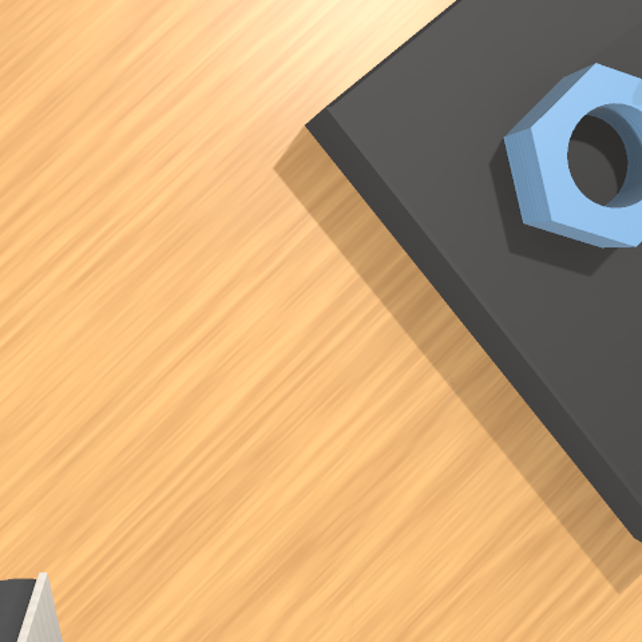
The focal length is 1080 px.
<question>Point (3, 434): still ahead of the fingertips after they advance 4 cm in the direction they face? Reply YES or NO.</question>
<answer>YES.</answer>
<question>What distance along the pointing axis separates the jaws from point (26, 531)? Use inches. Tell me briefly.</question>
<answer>The remaining forward travel before the fingers are even with point (26, 531) is 3.3 in.</answer>
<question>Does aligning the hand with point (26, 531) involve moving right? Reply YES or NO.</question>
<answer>NO.</answer>
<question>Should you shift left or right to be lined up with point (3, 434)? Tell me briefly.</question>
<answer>From the hand's current position, point (3, 434) is to the left.</answer>
